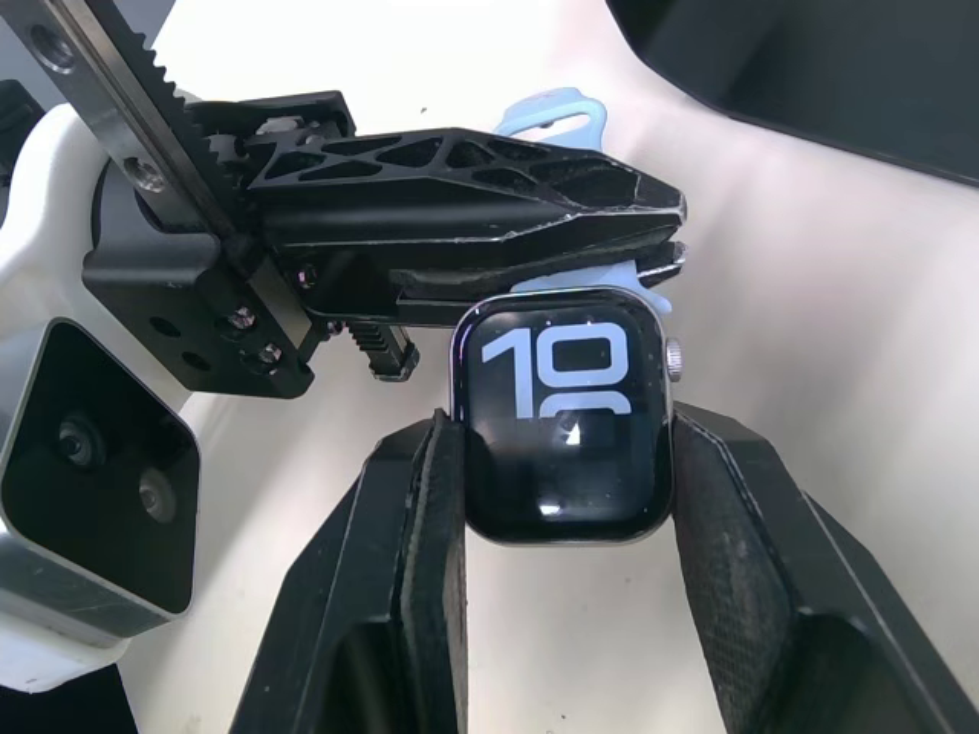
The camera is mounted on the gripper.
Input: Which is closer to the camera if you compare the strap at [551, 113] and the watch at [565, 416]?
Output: The watch
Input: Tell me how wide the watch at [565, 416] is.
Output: Roughly 31 mm
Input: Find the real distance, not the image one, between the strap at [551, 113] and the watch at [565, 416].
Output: Roughly 68 mm
